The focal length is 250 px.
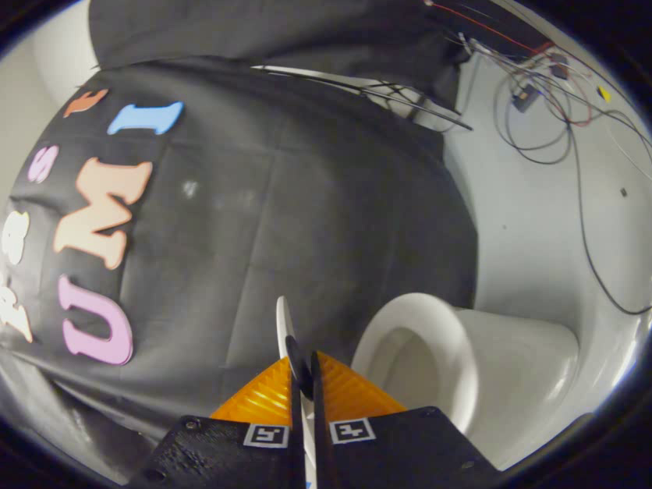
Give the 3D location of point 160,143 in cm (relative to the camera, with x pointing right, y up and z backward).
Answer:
(-46.3, 33.2, -53.9)

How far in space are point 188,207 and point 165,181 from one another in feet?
0.38

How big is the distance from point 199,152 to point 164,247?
29.8 centimetres

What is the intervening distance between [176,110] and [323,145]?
47.5 cm

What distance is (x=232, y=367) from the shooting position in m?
0.53

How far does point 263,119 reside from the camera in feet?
1.90

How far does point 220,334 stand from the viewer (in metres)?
0.53

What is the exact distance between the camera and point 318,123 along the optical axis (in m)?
0.61

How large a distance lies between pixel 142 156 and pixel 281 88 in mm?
477

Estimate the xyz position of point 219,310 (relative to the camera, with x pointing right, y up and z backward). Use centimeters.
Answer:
(-24.9, -18.2, -53.8)

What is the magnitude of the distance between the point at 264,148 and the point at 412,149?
0.44 meters

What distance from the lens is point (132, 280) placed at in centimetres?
50.9

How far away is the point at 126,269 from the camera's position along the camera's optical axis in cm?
50.7

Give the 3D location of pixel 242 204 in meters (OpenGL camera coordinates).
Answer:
(-0.195, 0.108, -0.565)

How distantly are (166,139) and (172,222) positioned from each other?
28.7 centimetres

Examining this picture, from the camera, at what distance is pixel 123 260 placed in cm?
50.5

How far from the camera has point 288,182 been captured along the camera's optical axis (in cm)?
58.1

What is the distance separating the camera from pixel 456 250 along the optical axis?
2.069 ft
